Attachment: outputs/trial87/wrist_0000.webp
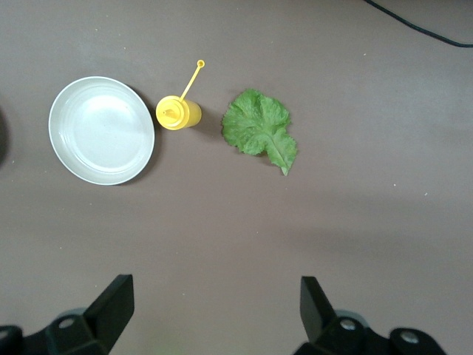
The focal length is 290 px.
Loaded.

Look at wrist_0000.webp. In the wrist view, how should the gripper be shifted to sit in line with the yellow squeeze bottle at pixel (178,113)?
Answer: 0.068 m left and 0.121 m up
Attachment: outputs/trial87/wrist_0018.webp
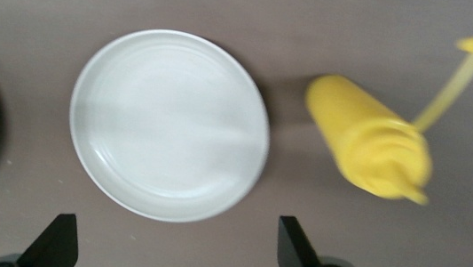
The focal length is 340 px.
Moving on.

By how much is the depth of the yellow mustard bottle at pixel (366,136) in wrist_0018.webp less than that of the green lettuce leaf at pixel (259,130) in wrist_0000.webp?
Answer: 0.330 m
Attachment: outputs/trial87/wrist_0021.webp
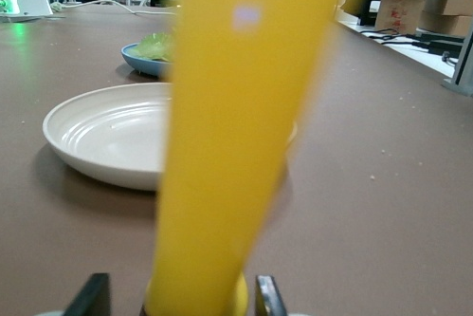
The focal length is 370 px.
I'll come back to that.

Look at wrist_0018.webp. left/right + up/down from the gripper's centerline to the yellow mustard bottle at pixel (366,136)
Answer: 0.103 m right and 0.035 m up
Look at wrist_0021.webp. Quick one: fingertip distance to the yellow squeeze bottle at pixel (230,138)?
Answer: 0.095 m
